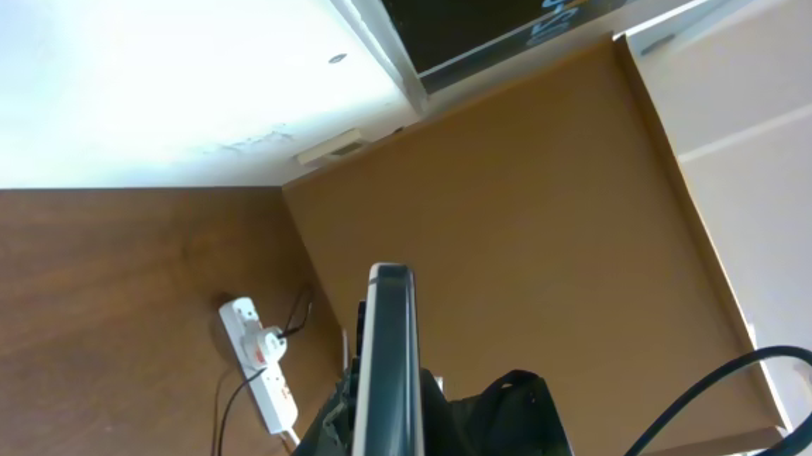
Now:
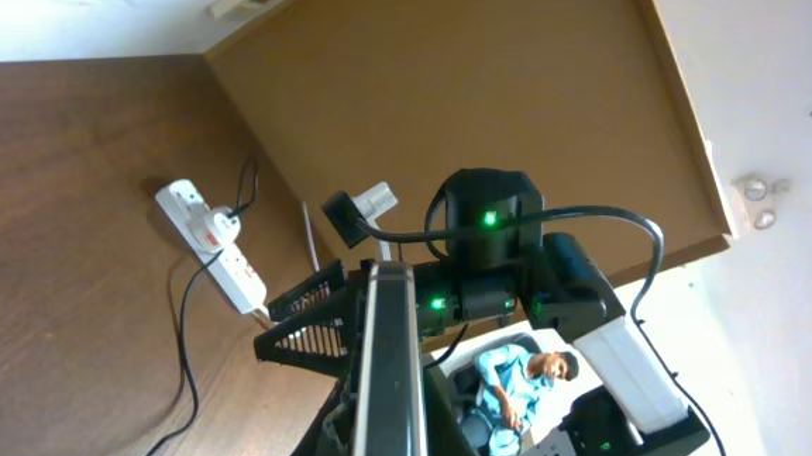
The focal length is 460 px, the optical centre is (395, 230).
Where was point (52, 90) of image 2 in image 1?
[161, 212]
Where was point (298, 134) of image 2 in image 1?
[350, 265]
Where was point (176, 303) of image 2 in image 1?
[220, 412]
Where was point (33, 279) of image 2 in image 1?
[109, 373]
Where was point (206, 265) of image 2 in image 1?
[248, 380]
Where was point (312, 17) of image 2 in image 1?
[378, 168]
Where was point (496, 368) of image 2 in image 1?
out of view
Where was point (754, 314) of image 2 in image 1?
out of view
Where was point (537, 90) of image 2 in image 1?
[577, 252]
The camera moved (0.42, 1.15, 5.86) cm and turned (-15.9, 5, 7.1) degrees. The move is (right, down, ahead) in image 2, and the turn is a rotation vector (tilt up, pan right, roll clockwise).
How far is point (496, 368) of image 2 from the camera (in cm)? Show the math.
Match in image 1: out of view, so can't triangulate
Estimated depth ≈ 280.3 cm
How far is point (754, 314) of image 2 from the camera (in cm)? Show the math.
Match in image 1: out of view, so can't triangulate
Estimated depth ≈ 256.0 cm
